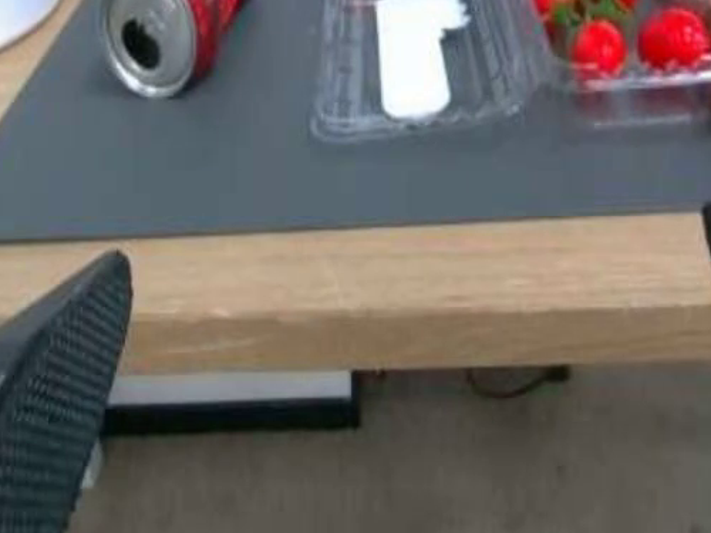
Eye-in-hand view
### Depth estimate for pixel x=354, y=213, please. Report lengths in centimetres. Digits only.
28.7

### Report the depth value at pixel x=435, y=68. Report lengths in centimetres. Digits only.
36.0

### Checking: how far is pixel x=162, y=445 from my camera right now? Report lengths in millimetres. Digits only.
1225

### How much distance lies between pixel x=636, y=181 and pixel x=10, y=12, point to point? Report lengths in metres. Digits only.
0.353

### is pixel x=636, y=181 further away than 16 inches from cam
No.

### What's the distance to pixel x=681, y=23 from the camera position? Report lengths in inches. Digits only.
13.0

